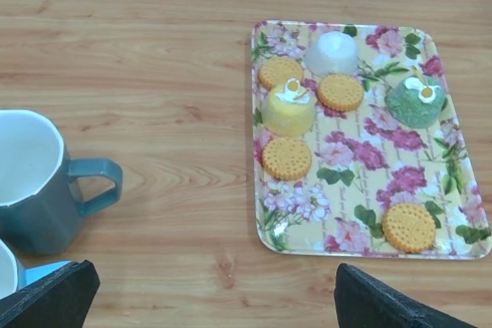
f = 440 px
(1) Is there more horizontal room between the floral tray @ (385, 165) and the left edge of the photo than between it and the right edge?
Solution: yes
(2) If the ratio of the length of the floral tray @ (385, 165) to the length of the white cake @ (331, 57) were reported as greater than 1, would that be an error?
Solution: no
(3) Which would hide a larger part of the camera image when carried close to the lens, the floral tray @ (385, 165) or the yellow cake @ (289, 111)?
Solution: the floral tray
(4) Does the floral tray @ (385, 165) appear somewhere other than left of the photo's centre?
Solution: yes
